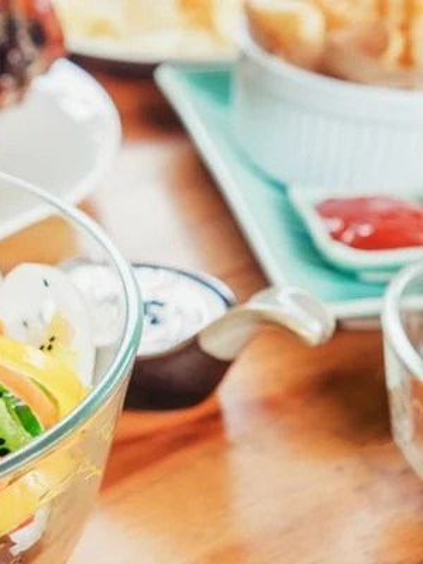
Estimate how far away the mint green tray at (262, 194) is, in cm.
93.7
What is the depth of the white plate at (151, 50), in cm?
106.1
